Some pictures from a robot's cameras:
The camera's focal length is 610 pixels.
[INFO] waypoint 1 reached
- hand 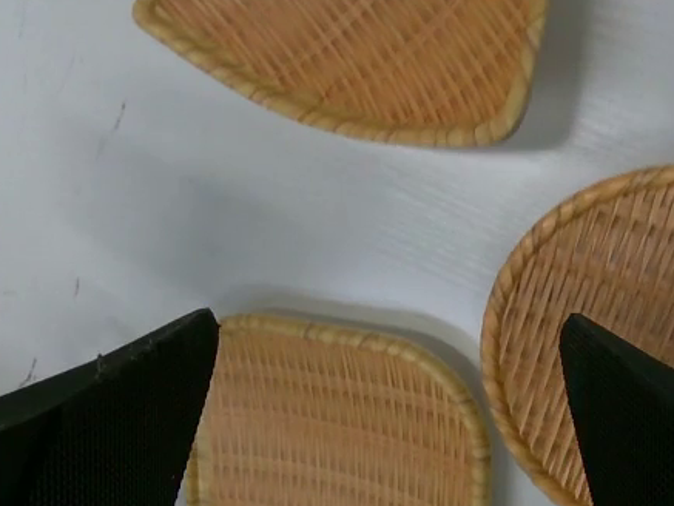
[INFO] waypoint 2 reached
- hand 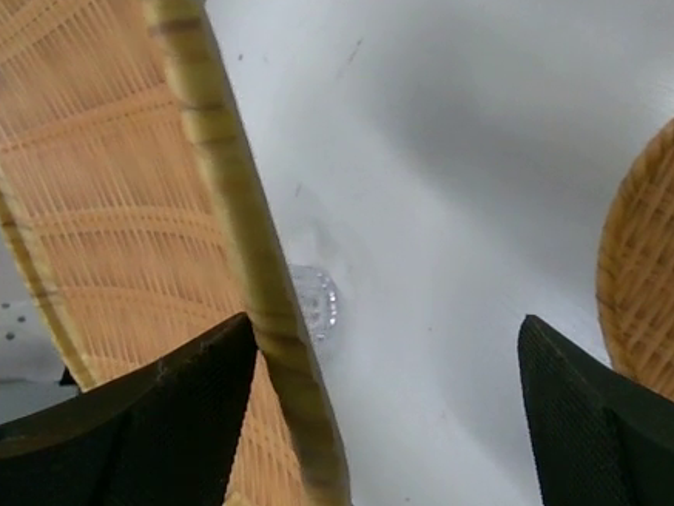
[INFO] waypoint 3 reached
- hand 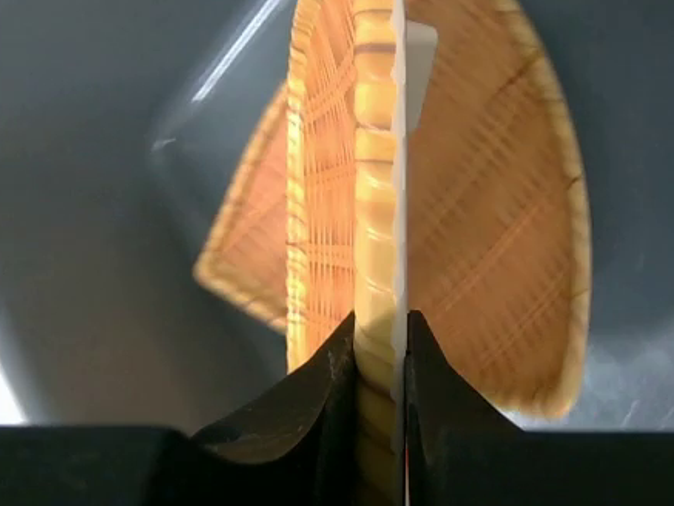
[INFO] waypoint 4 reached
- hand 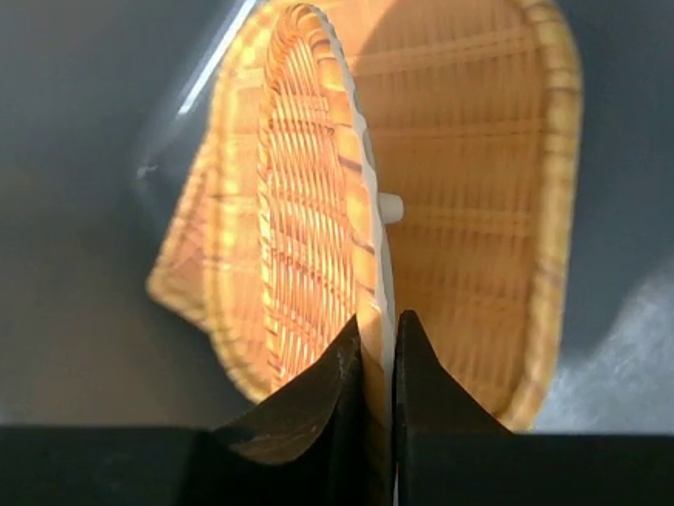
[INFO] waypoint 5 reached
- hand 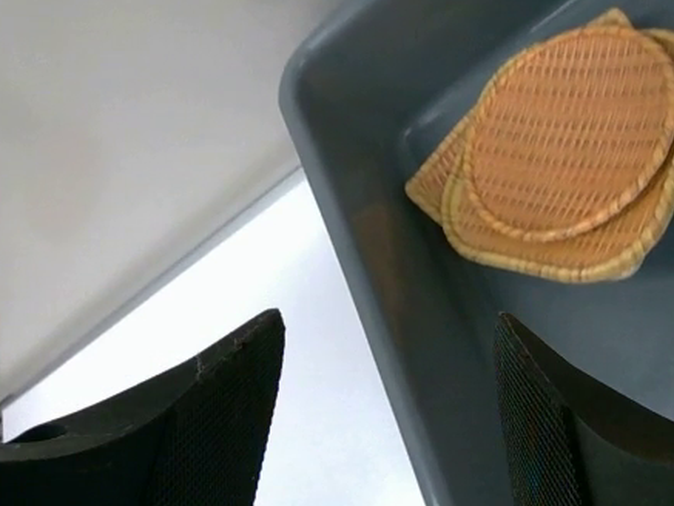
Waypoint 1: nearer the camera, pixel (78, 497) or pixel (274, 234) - pixel (78, 497)
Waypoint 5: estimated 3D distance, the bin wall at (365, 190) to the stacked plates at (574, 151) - 0.17 m
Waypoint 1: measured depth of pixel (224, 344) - 0.38 m
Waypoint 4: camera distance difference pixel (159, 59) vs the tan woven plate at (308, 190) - 0.14 m
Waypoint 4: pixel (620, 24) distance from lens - 0.24 m
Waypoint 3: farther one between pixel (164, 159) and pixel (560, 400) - pixel (164, 159)
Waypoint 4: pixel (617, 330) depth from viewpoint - 0.25 m
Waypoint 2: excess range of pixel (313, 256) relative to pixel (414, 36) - 0.10 m
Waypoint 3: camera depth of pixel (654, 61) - 0.26 m
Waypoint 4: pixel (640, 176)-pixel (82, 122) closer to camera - pixel (640, 176)
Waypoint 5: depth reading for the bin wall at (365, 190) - 0.50 m
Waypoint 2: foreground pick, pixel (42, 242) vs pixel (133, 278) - pixel (133, 278)
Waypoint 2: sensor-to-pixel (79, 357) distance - 0.27 m
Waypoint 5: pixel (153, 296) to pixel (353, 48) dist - 0.46 m
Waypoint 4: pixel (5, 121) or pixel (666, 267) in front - pixel (666, 267)
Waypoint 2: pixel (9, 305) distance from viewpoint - 0.57 m
